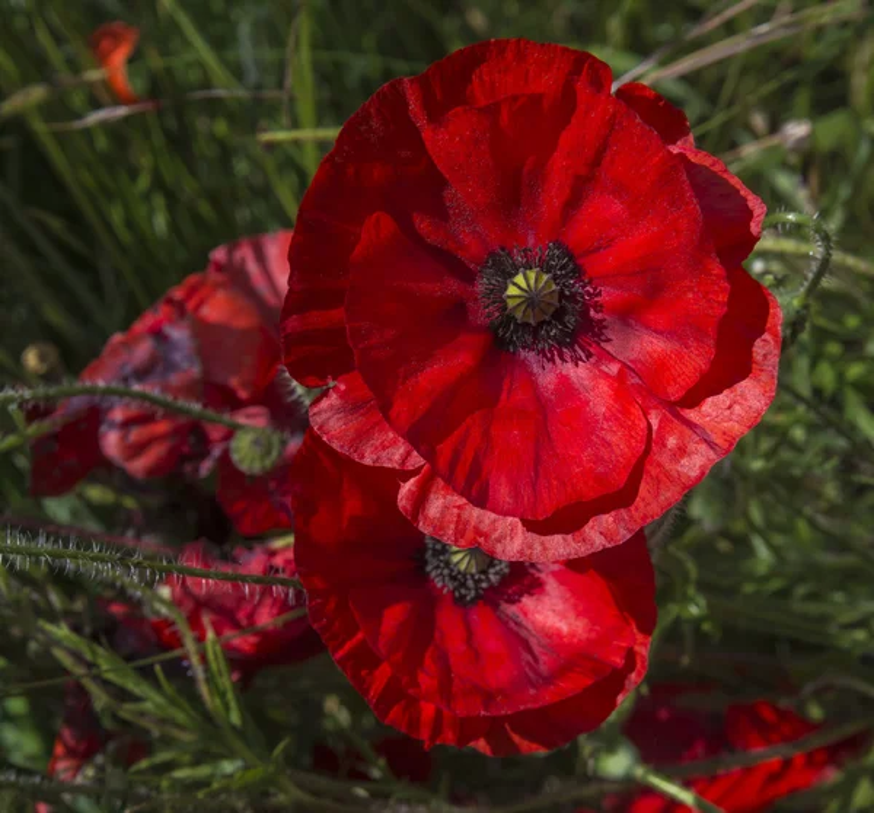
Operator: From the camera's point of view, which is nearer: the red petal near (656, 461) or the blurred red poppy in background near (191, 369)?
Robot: The red petal
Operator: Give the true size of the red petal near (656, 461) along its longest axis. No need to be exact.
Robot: 6 centimetres
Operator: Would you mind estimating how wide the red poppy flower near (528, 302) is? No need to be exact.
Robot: 8 centimetres
